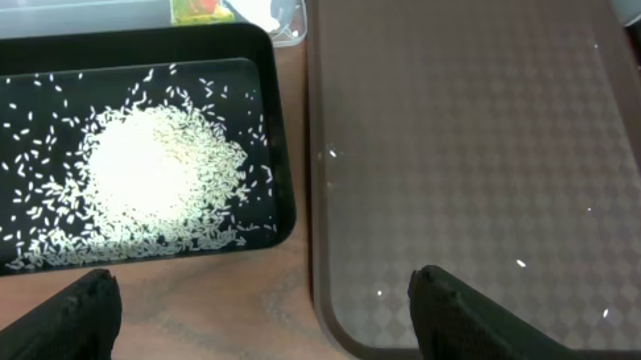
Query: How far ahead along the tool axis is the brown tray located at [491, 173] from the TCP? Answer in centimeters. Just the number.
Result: 23.4
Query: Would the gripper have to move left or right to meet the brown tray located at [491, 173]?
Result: right
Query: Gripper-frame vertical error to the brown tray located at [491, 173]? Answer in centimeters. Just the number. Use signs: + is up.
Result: -10.8
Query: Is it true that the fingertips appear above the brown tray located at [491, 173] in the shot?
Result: no
